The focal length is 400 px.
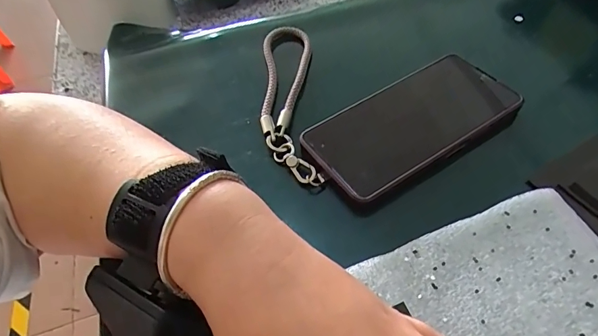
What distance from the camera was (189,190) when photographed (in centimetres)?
18.5

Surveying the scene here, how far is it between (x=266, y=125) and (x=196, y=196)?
0.144 metres

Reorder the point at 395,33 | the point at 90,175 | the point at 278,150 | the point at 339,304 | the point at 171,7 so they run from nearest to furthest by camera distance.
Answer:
1. the point at 339,304
2. the point at 90,175
3. the point at 278,150
4. the point at 395,33
5. the point at 171,7

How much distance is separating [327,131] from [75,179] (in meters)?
0.173

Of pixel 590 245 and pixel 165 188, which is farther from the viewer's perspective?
pixel 590 245

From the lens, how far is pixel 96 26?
1.761 feet

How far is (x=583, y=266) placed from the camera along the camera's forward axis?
0.767 ft

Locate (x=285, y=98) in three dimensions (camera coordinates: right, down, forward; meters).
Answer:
(-0.011, -0.058, 0.337)

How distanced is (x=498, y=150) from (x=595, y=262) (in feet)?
0.385

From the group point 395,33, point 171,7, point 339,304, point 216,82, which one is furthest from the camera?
point 171,7

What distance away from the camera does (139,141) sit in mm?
228

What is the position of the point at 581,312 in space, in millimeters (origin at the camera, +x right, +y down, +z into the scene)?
(153, 78, 220)

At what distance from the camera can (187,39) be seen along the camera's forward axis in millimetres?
430

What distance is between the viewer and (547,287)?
23.0 cm

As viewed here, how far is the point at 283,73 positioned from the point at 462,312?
9.29 inches

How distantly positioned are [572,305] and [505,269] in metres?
0.036

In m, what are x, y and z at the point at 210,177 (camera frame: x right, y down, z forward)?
(-0.042, 0.005, 0.193)

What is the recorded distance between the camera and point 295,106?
34.5cm

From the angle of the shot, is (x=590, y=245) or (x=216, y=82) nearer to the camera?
(x=590, y=245)

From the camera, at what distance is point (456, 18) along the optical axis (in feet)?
1.445

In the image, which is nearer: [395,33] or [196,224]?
[196,224]

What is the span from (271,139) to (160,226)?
146 mm

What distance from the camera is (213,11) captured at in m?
0.530
